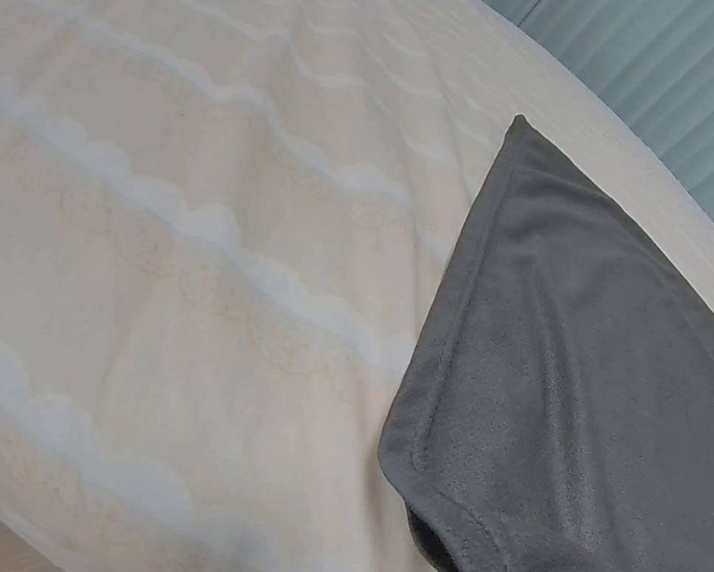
In this picture, how far from the camera is the spot at column 211, row 502, in centimetres?
Depth: 9.3 centimeters.
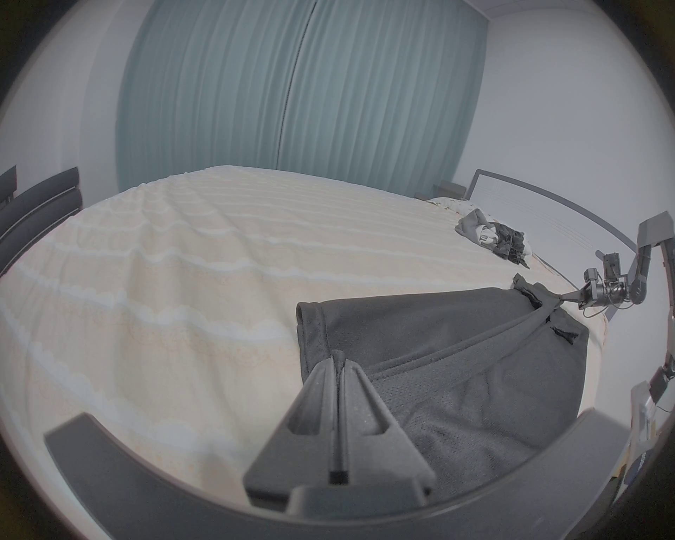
In this picture, how far from the camera is the spot at column 321, row 348, in centimetres?
Depth: 11.5 centimeters.
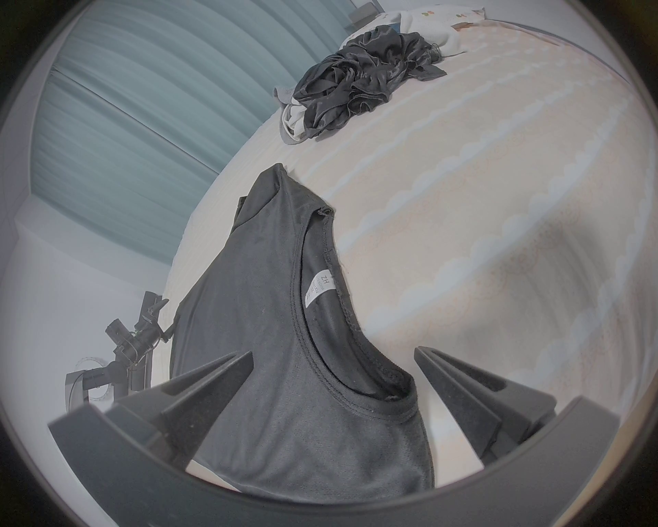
In this picture, how far from the camera is the spot at column 442, row 304, in centimetres?
Depth: 9.8 centimeters.
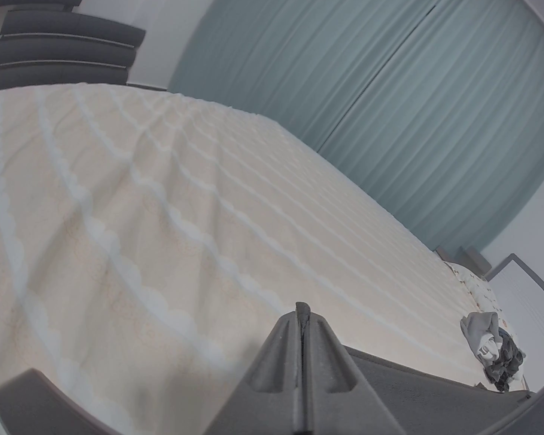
In this picture, how far from the camera is the spot at column 136, row 187, in centimetres?
Depth: 19.3 centimeters.
